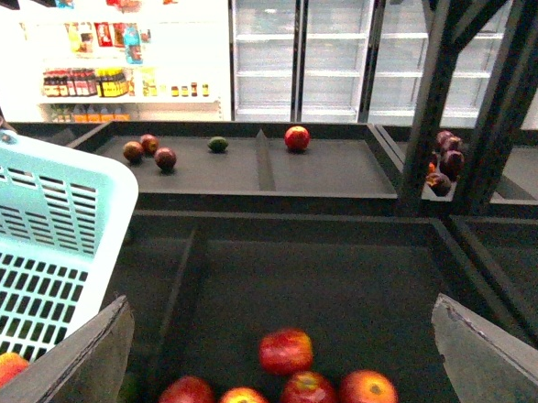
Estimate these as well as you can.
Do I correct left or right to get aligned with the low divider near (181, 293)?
It's left for the low divider near (181, 293).
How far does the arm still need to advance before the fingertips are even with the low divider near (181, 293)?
Approx. 32.6 cm.
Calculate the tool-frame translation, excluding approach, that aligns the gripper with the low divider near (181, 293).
You'd move 9.9 cm to the left and 27.8 cm down.
